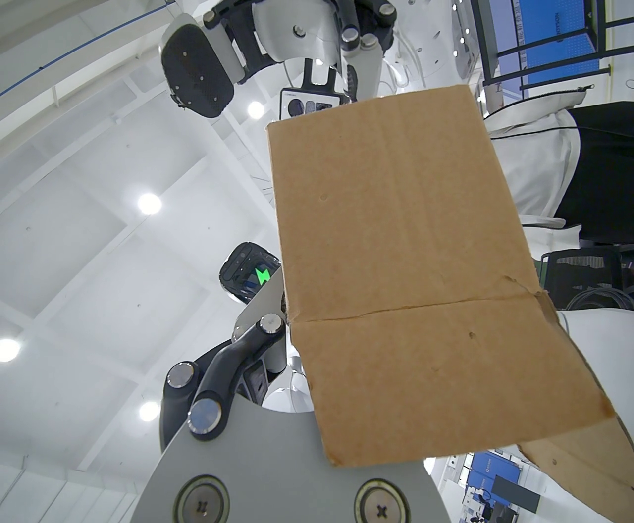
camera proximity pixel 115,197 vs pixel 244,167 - pixel 115,197
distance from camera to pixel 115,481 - 3.8 metres
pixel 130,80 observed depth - 3.6 metres
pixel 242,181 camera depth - 4.4 metres
